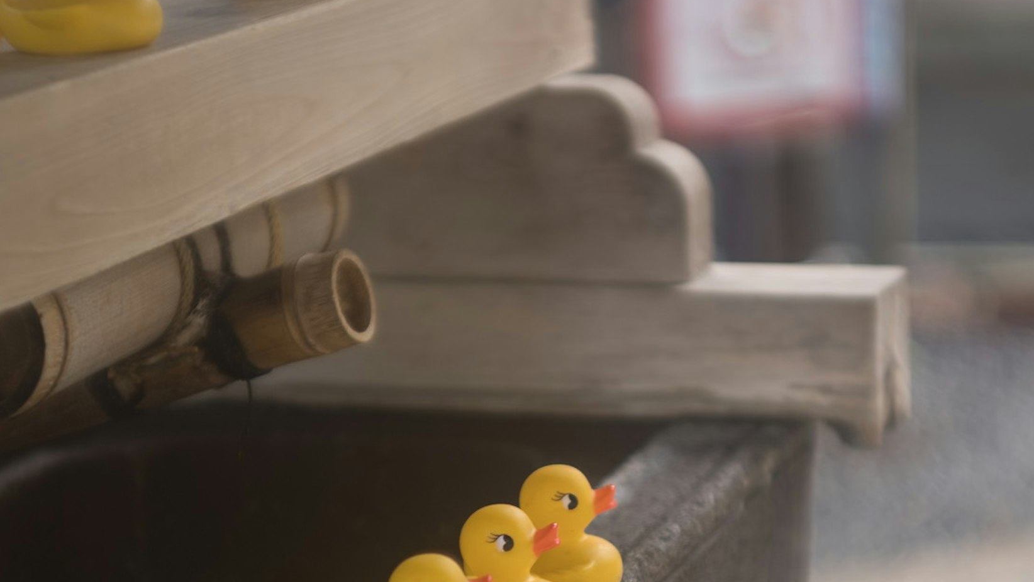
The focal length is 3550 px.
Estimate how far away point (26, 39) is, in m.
1.451
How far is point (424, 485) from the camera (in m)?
2.000
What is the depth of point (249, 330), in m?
1.713
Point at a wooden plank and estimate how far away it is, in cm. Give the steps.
Pixel: (634, 348)
Endpoints: (262, 387), (904, 343)
Size in pixels = sqrt((904 - 262)^2 + (387 - 343)^2) = 644 px
True size ≈ 36.0 cm
Distance = focal length * true size / size in pixels = 3550 * 36.0 / 644 = 198.4 cm
